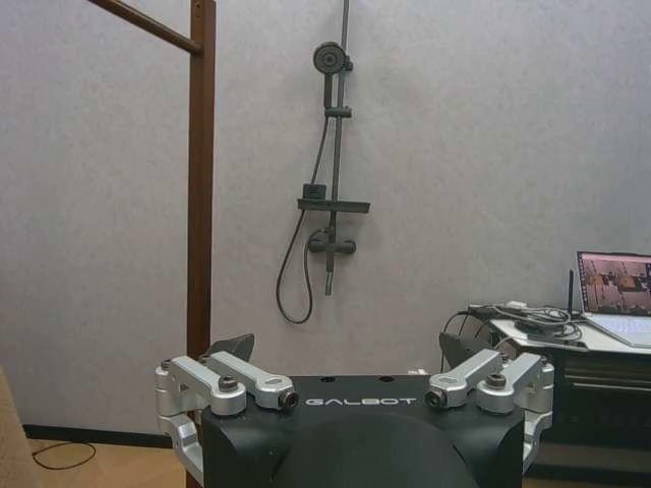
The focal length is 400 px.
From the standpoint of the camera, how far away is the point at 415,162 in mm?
1621

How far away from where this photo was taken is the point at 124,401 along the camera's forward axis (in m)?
1.773

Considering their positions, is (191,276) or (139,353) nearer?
(191,276)

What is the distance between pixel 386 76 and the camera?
1.598m

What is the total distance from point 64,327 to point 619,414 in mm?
2126

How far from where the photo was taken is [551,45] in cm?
155.6

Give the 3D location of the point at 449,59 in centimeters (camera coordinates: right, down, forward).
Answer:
(48.2, -74.7, 158.0)

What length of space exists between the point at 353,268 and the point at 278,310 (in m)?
0.364

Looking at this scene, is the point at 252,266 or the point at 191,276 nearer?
the point at 191,276

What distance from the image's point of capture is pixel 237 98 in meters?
1.632

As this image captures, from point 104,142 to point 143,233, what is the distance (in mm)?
413

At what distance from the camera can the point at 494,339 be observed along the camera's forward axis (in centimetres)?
145.3

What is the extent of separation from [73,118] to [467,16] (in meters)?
1.661

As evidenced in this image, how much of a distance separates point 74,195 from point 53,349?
2.271 feet

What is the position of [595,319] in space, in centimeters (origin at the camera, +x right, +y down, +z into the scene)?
(90.6, 24.2, 134.4)

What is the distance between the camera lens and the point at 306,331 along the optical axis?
1702 millimetres

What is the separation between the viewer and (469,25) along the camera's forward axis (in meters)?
1.565

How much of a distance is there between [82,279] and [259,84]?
1.129 metres

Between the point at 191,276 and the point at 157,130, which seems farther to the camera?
the point at 157,130

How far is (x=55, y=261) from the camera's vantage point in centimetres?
173.5

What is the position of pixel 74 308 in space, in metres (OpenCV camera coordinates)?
(-1.108, 0.266, 1.748)
